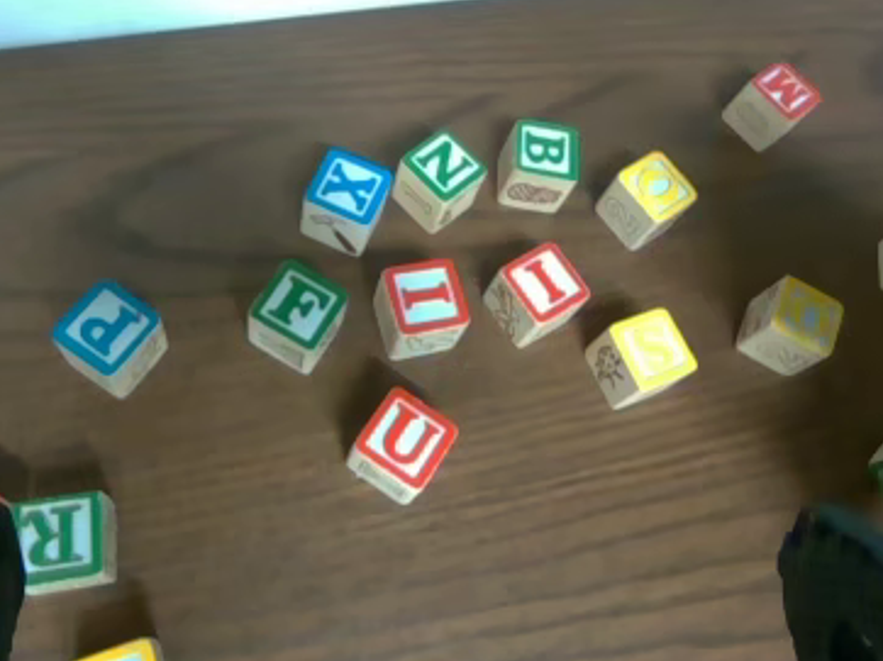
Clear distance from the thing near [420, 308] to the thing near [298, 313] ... 1.6 centimeters
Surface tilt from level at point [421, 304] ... 3 degrees
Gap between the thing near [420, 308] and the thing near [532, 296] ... 1.9 centimeters
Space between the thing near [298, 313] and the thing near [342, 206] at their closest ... 2.7 centimeters
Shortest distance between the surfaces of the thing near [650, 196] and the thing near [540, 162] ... 1.9 centimeters
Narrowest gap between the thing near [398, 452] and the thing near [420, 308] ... 2.4 centimeters
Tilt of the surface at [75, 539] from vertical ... 88 degrees
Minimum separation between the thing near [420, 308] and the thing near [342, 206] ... 2.0 centimeters
